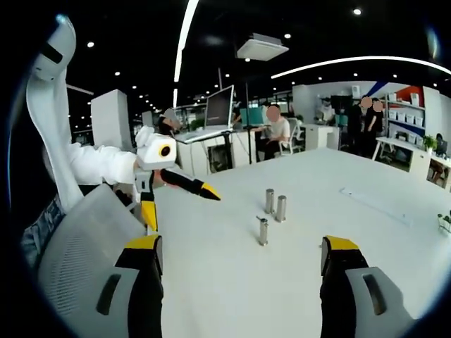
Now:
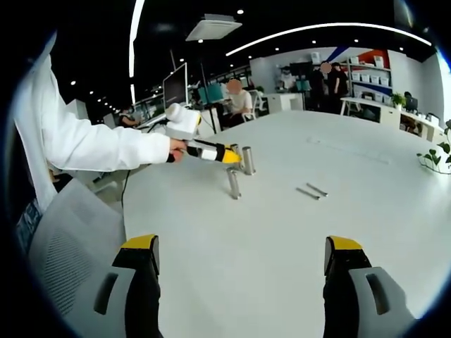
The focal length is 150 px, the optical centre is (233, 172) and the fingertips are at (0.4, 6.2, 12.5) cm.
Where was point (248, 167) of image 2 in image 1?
[279, 214]
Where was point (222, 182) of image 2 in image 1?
[252, 224]
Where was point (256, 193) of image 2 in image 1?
[282, 244]
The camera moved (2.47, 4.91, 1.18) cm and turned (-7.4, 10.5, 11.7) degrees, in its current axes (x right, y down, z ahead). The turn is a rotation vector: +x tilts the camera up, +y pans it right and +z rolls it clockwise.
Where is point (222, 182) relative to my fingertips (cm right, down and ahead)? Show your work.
Same point in image 1: (252, 224)
Lens distortion: too large to triangulate
Depth ≈ 33.9 cm
Right of the camera = (x - centre x) × depth / focal length = (222 - 233) × 33.9 / 150 = -2.5 cm
Down from the camera = (y - centre y) × depth / focal length = (182 - 172) × 33.9 / 150 = 2.3 cm
Offset = (right, down, depth) - fingertips = (-2.5, 2.3, 33.9) - (0.4, 6.2, 12.5) = (-2.9, -3.9, 21.4) cm
If I closed now, would that point be between the fingertips? no
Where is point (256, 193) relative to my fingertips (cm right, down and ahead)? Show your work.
Same point in image 1: (282, 244)
Lens distortion: too large to triangulate
Depth ≈ 28.2 cm
Right of the camera ≈ 4.2 cm
Down from the camera ≈ 4.1 cm
Offset = (right, down, depth) - fingertips = (4.2, 4.1, 28.2) - (0.4, 6.2, 12.5) = (3.8, -2.1, 15.7) cm
If I closed now, would that point be between the fingertips? no
